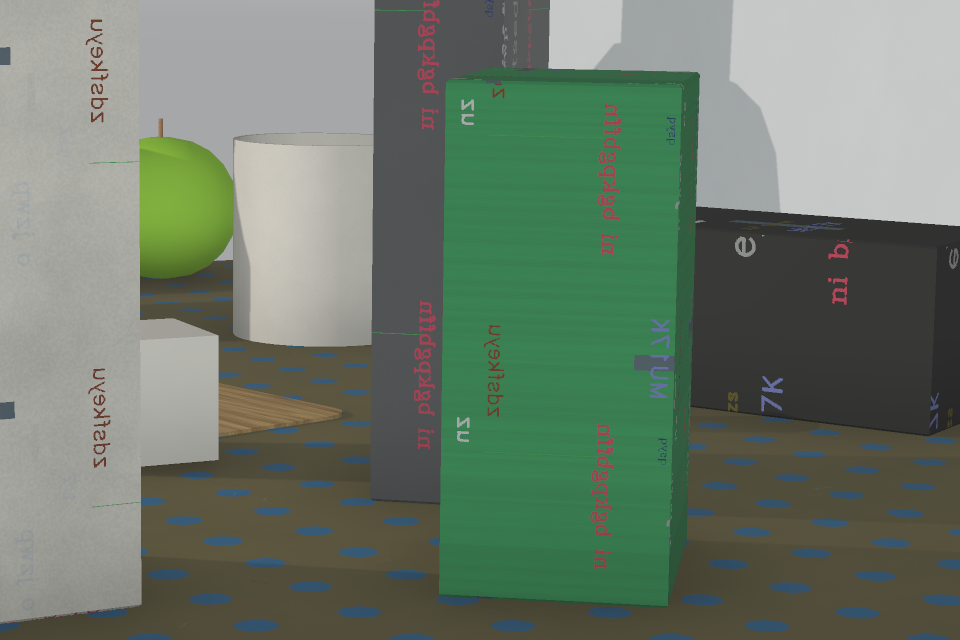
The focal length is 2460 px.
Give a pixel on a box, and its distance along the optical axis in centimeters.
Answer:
(567, 334), 65.7 centimeters

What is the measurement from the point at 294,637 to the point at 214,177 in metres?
0.70

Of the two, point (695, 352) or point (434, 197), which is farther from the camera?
point (695, 352)

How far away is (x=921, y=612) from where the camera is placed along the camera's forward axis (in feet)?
2.18

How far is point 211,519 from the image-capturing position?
0.76 metres

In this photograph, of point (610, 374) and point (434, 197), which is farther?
point (434, 197)

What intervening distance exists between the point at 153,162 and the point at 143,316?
5.23 inches

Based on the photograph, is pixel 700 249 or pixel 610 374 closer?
pixel 610 374

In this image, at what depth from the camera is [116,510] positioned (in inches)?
25.57

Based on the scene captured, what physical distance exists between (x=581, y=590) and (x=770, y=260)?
11.84 inches

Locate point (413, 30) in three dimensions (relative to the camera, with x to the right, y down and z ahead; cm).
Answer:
(-2.1, -9.0, 76.6)

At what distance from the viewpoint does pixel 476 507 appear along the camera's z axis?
2.189 feet

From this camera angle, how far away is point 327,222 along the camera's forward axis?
3.586 feet

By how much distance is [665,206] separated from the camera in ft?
2.13

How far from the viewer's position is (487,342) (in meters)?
0.66

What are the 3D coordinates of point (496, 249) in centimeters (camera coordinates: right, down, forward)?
(0.4, -1.9, 65.6)

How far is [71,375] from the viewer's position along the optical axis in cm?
63.8

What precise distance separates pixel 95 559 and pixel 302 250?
17.99 inches
